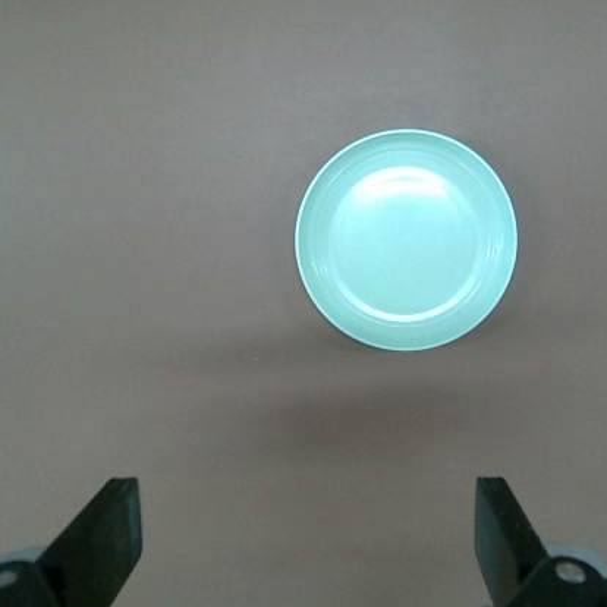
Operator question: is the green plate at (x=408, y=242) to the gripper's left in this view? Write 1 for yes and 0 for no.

0

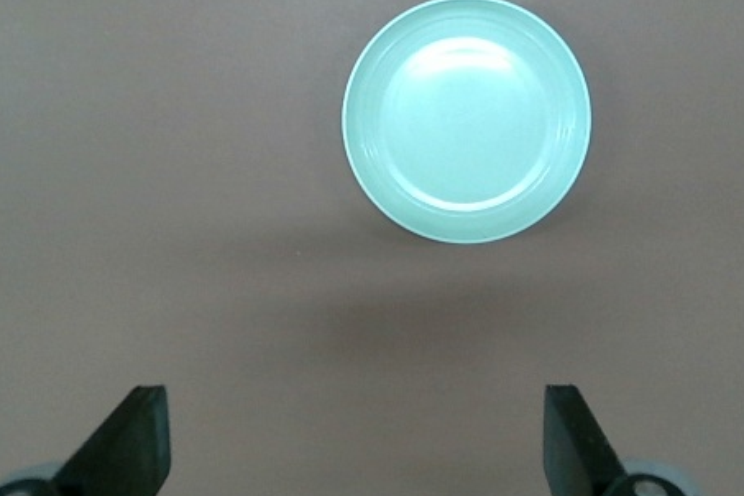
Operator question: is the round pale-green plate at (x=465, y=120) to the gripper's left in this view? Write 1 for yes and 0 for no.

0

